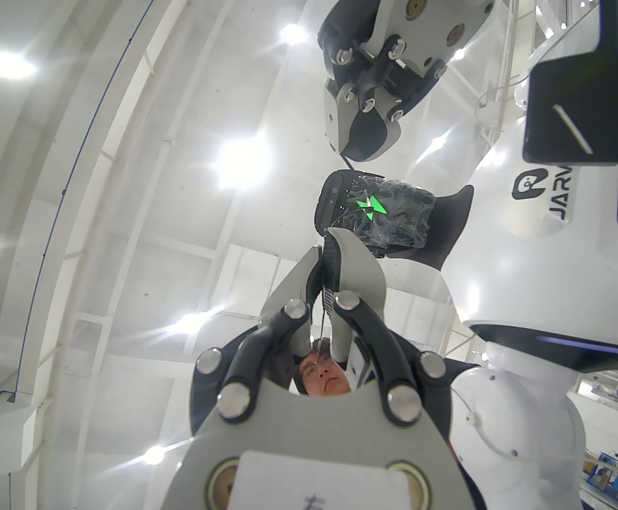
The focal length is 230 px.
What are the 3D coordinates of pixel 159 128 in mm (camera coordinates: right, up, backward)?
(-2744, 1967, -3666)

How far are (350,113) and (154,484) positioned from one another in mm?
6802

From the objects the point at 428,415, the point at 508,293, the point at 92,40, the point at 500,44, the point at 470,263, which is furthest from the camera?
the point at 500,44

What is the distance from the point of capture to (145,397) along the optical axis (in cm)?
382.1

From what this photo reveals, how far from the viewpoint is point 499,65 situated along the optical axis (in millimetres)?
4771

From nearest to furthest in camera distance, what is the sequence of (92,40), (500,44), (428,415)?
(428,415) → (92,40) → (500,44)

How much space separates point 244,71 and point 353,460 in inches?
191.36

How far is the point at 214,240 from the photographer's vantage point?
155.06 inches

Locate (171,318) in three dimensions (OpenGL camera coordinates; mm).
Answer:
(-2657, -1309, -3924)

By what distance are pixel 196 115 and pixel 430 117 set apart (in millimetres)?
4576

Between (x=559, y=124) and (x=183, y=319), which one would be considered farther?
(x=183, y=319)

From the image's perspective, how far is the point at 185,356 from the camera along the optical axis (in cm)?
404.9

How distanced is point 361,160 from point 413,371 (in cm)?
15.8

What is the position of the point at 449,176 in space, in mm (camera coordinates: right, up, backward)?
(2808, 1508, -5108)

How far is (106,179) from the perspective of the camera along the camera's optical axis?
3.58 metres

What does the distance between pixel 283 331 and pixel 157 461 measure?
630.0 cm

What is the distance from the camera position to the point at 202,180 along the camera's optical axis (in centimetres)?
379.7

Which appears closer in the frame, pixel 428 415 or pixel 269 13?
pixel 428 415

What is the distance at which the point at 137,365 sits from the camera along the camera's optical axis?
376.1 cm

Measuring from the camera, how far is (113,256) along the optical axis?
12.080 feet

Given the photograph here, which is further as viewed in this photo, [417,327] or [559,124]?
[417,327]

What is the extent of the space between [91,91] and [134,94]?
59.2 centimetres

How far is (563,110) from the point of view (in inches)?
3.01
